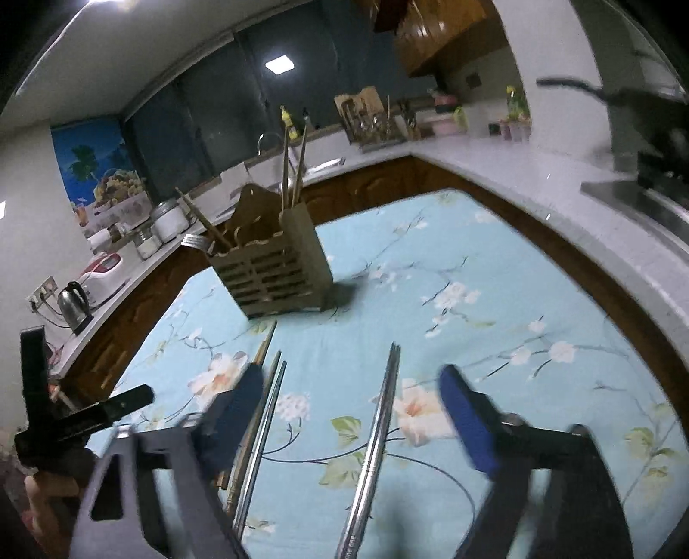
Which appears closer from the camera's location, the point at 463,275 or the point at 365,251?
the point at 463,275

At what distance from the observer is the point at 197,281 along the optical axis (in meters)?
0.66

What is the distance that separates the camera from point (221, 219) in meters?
1.33

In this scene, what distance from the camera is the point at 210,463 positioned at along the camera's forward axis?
0.06m

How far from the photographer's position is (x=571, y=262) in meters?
0.25

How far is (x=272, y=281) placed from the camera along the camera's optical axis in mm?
340

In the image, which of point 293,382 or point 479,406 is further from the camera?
point 293,382

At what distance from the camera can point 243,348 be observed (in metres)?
0.34

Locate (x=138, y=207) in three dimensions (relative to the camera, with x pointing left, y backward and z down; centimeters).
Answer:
(185.2, -168.6, -77.0)

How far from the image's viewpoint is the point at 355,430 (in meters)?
0.20

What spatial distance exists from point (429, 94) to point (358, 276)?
1.85 metres

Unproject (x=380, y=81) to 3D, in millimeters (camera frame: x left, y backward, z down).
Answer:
(-216, -1424, -1521)

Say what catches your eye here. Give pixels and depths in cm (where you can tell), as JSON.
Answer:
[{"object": "white counter", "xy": [495, 168], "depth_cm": 47.6}, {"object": "kettle", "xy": [73, 303]}, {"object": "fork", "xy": [196, 242], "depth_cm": 33.2}]

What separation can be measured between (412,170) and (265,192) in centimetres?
106.8

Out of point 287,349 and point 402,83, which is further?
point 402,83

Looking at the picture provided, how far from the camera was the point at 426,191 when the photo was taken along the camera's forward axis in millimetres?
1156

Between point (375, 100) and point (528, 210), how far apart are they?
1466 mm

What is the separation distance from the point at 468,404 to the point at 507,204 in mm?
446
